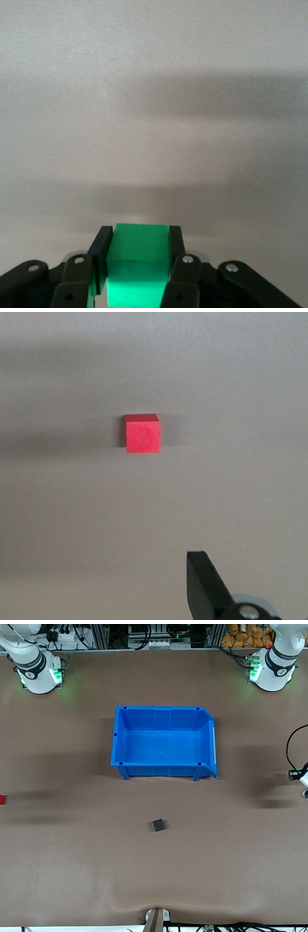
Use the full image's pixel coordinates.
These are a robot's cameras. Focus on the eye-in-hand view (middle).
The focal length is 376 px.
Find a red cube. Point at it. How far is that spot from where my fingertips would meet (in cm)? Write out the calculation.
Where the fingertips would meet: pixel (77, 559), depth ≈ 16.4 cm
Red cube: pixel (142, 433), depth ≈ 39.6 cm
Ahead = object depth - fingertip depth = 39.6 - 16.4 = 23.2 cm
Right of the fingertips ≈ 5.3 cm
Down from the fingertips ≈ -4.9 cm
Straight-line distance = √(ahead² + right² + down²) = √(23.2² + 5.3² + (-4.9)²) = 24.3 cm
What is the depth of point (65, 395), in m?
0.420
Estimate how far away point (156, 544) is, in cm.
46.5
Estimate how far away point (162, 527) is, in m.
0.459
